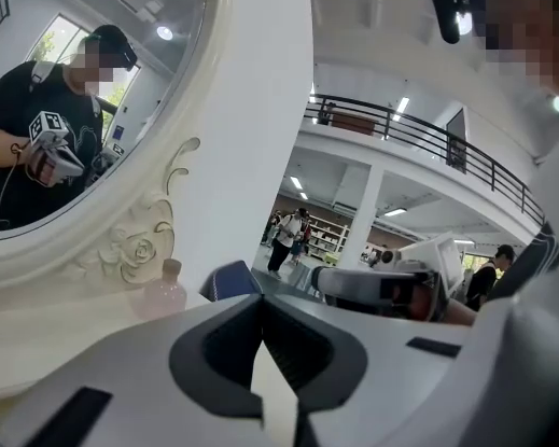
Camera distance of the bottle at [159, 291]? Tell me briefly. -> About 0.218 metres.
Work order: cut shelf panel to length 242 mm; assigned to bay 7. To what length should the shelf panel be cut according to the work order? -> 242 mm
Ranking the spot at [358, 220] and the spot at [341, 295] by distance from the camera, which comes out farther? Tell me briefly. -> The spot at [358, 220] sits farther back.
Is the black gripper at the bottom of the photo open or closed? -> The gripper appears to be closed, with its fingertips meeting.
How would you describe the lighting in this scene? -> The scene is brightly lit by ceiling lights and by daylight from windows.
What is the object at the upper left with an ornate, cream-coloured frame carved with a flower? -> A mirror
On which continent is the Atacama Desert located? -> The Atacama Desert is located in South America.
